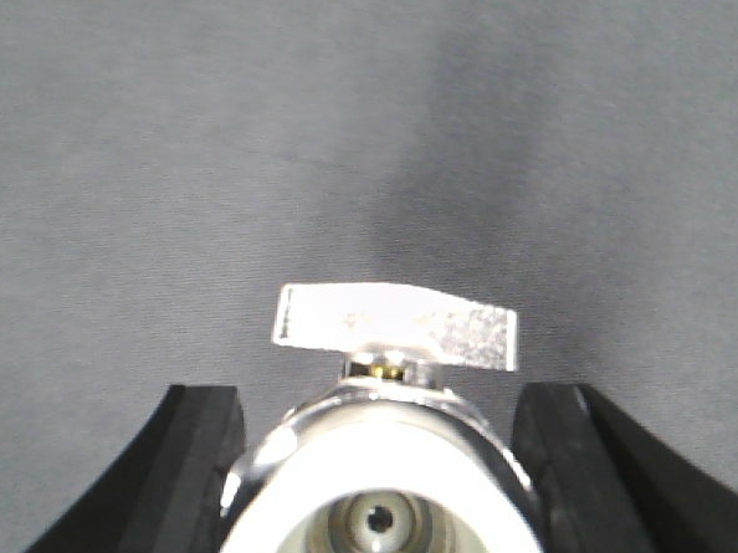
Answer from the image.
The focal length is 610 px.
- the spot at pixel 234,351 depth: 28 cm
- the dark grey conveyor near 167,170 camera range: 29 cm
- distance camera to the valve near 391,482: 9 cm
